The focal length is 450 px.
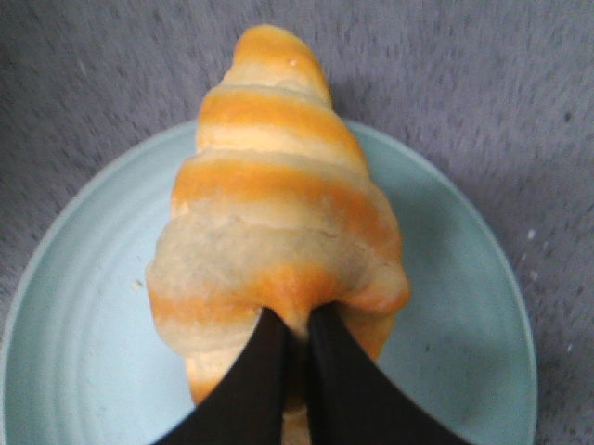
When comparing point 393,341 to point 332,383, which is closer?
point 332,383

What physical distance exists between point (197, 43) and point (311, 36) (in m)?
0.066

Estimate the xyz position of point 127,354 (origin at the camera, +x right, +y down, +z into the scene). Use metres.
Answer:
(-0.075, 0.062, 0.199)

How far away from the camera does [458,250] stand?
0.195 metres

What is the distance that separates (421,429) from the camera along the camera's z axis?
0.206 ft

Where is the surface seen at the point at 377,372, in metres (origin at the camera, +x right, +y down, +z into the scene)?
(0.014, 0.028, 0.081)

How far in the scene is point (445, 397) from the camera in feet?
0.604

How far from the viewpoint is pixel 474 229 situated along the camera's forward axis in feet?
0.628

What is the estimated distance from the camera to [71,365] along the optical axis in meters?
0.195

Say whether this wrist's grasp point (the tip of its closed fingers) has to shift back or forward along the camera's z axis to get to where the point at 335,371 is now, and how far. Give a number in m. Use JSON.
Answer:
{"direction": "back", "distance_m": 0.036}

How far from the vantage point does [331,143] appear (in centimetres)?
12.7

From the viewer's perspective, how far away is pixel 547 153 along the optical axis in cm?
22.9

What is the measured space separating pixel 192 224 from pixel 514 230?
0.163 m

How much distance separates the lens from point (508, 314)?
18.1 centimetres

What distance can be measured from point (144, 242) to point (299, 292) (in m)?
0.136

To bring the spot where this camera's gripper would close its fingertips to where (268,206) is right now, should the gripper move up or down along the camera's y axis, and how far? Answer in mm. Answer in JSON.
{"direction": "up", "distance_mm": 33}

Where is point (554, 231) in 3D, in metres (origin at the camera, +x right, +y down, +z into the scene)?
(0.119, 0.009, 0.214)

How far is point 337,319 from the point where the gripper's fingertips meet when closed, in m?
0.019

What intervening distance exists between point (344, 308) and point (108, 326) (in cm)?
13.3

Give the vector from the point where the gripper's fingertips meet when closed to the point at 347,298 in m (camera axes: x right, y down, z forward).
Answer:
(0.011, -0.010, -0.003)

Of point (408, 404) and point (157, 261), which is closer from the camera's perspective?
point (408, 404)

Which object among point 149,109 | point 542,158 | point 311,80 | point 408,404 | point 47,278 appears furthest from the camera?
point 149,109

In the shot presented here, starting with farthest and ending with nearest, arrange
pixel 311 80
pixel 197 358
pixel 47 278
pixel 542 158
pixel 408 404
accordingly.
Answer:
pixel 542 158
pixel 47 278
pixel 311 80
pixel 197 358
pixel 408 404

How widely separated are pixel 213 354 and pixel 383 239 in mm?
54

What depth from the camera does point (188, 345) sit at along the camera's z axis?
0.111 metres

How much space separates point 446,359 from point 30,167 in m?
0.225
